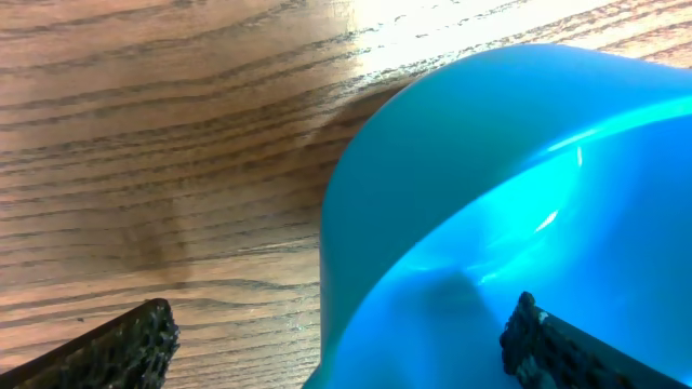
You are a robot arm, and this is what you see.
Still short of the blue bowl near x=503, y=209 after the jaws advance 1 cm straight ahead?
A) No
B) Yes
B
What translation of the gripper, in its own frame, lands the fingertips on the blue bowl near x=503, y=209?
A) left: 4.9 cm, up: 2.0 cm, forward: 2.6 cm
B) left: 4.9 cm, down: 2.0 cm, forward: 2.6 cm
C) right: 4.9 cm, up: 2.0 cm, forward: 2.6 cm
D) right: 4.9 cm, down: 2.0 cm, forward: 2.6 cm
C
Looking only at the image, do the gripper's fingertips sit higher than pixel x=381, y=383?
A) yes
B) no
A
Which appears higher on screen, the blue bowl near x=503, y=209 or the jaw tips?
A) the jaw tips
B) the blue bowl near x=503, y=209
B
